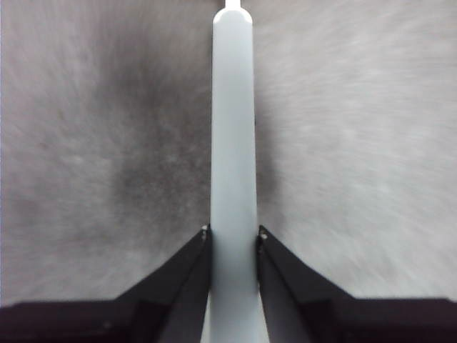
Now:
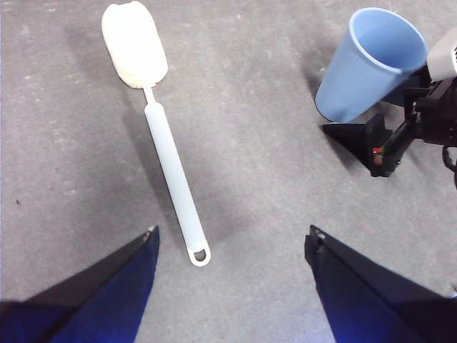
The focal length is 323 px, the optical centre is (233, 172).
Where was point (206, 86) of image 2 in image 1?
[327, 24]
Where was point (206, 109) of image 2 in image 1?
[317, 66]
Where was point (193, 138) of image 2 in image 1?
[287, 112]
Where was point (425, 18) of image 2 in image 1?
out of view
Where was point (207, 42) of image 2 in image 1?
out of view
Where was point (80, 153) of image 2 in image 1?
[103, 95]
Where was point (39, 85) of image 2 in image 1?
out of view
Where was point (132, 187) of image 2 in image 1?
[174, 173]
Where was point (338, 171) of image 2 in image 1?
out of view
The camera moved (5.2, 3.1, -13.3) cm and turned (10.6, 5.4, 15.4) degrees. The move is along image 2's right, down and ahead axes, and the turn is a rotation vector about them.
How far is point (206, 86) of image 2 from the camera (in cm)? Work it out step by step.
Same point in image 1: (327, 24)
Lens distortion: small
Corrected for the turn = (327, 24) rotated by (-10.6, -5.4, -15.4) degrees = (259, 79)
Parallax in x = 259 - 206 = 53 px
Pixels from centre = 259 - 233 = 26 px
Depth = (focal length × move right - pixels from centre × move ahead) / parallax = (323 × 5.2 - 26 × (-13.3)) / 53 = (1679.6 - (-345.8)) / 53 = 2025.4 / 53 = 38.2 cm
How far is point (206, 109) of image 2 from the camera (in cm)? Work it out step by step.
Same point in image 1: (317, 66)
Lens distortion: small
Corrected for the turn = (317, 66) rotated by (-10.6, -5.4, -15.4) degrees = (261, 116)
Parallax in x = 261 - 206 = 55 px
Pixels from centre = 261 - 233 = 28 px
Depth = (focal length × move right - pixels from centre × move ahead) / parallax = (323 × 5.2 - 28 × (-13.3)) / 55 = (1679.6 - (-372.4)) / 55 = 2052 / 55 = 37.3 cm
